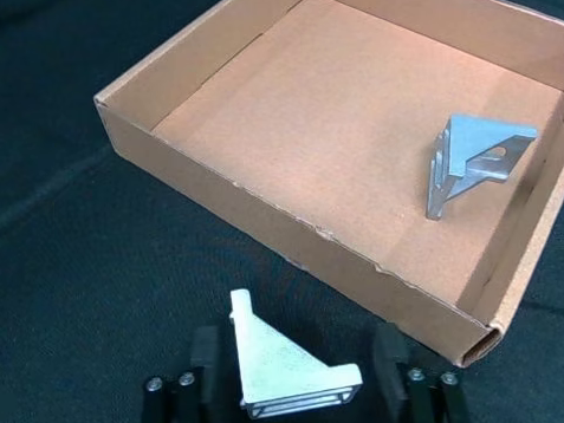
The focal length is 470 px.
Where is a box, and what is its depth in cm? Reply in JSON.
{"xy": [292, 111], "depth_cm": 27.2}
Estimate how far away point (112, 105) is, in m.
0.227
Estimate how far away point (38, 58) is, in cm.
30.2
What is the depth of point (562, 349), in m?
0.195
